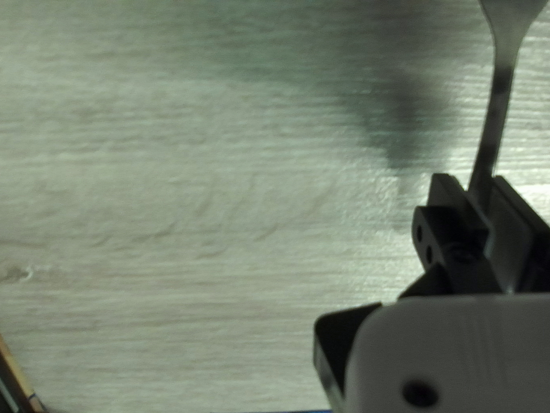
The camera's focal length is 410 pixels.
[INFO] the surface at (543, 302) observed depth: 7.6 centimeters
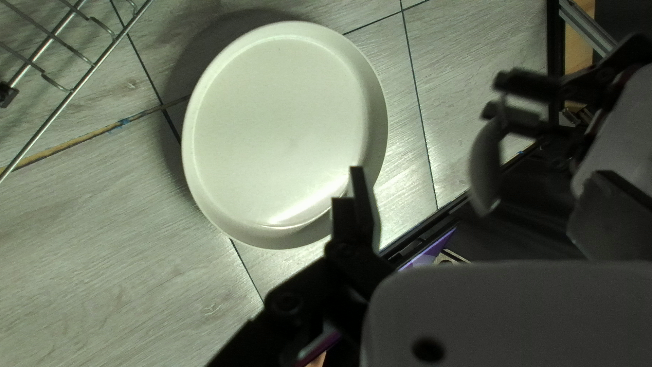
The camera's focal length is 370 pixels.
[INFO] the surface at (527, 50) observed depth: 60.8 centimeters
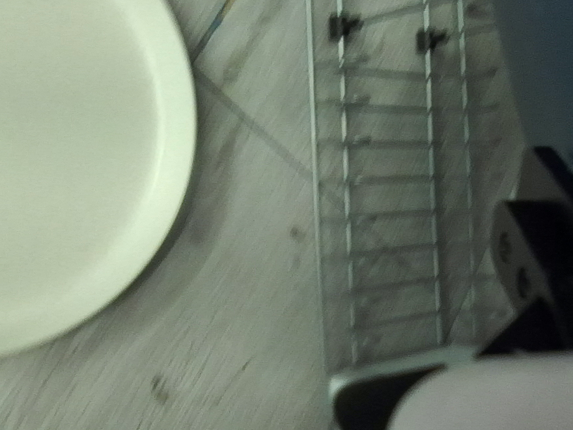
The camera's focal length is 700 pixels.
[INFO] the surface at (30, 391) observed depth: 37.9 centimeters
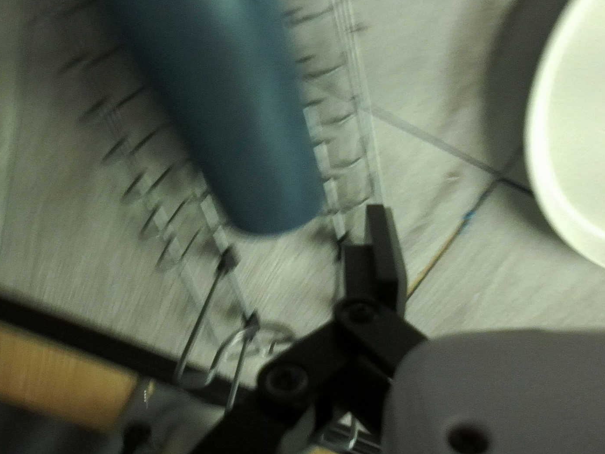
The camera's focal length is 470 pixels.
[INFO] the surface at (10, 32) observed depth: 29.1 centimeters
